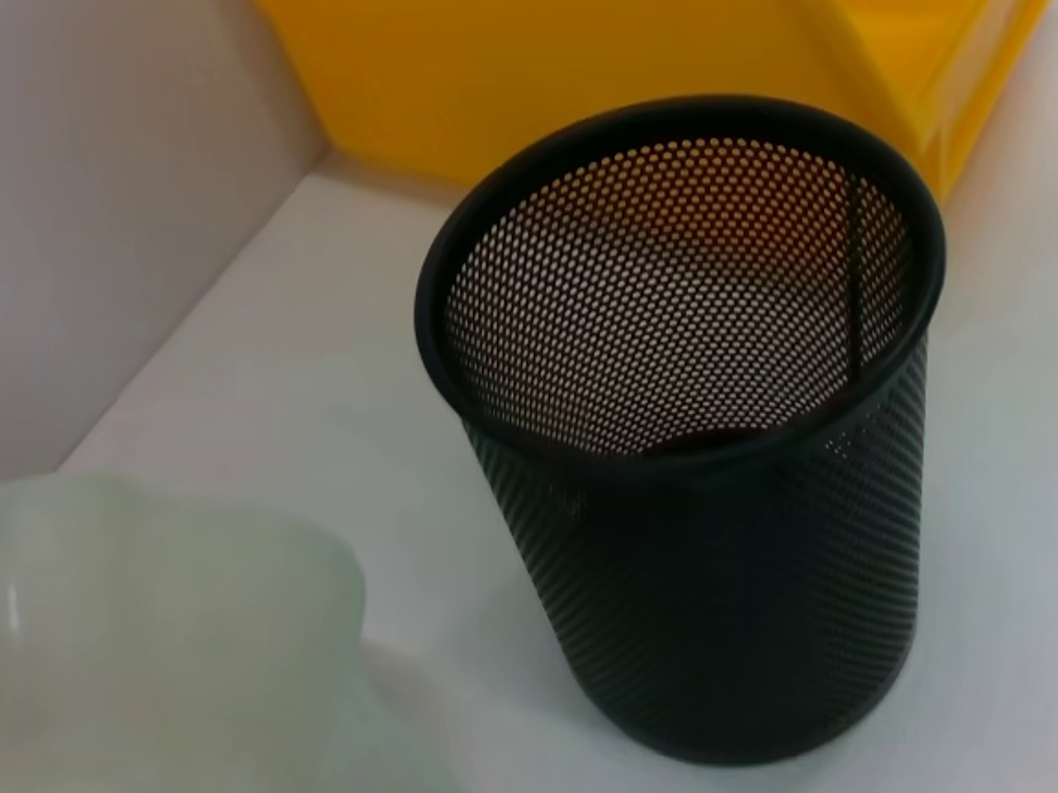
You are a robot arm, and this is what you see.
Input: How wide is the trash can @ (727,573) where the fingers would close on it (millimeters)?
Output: It's about 77 mm across.
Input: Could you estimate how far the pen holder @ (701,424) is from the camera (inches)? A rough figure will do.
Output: 10 in.
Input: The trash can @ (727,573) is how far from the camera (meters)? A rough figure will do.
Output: 0.17 m or so.
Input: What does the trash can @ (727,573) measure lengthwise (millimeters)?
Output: About 127 mm.
